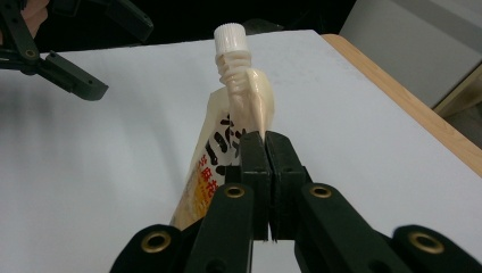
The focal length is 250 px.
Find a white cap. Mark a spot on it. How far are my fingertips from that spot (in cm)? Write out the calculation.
Where the fingertips would meet: at (260, 150), depth ≈ 11.2 cm
White cap: at (230, 33), depth ≈ 12.7 cm
Forward = object depth - fingertip depth = 12.7 - 11.2 = 1.5 cm
Right of the fingertips ≈ -1.4 cm
Down from the fingertips ≈ -5.9 cm
Straight-line distance = √(forward² + right² + down²) = √(1.5² + (-1.4)² + (-5.9)²) = 6.2 cm
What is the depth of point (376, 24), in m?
1.318
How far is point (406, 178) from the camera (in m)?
0.284
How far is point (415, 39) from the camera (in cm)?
119.6
